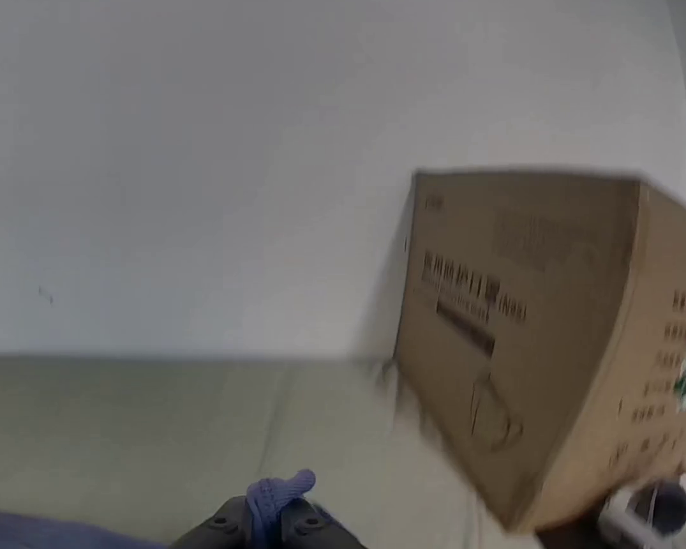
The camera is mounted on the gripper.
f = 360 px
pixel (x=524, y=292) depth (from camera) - 494 mm
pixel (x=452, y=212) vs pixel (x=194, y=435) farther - pixel (x=452, y=212)
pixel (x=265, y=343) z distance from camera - 884 mm
